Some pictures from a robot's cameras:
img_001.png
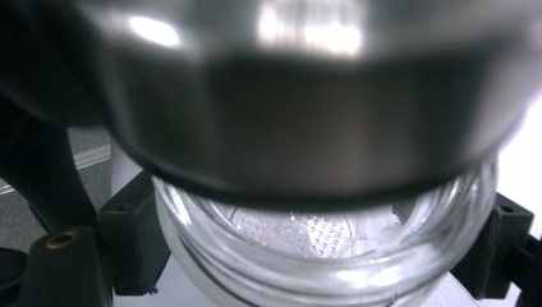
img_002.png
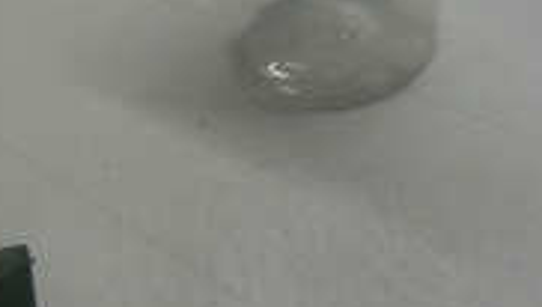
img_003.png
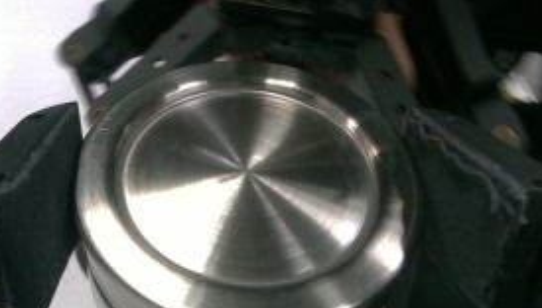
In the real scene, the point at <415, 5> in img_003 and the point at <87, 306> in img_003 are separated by 20 cm, point to point.
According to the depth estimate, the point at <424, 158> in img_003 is 10 cm from the camera.
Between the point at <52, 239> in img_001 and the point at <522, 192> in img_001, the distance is 28 cm.
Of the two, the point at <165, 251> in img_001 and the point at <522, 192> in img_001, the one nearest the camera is the point at <165, 251> in img_001.
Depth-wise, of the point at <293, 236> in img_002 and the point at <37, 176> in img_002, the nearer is the point at <293, 236> in img_002.
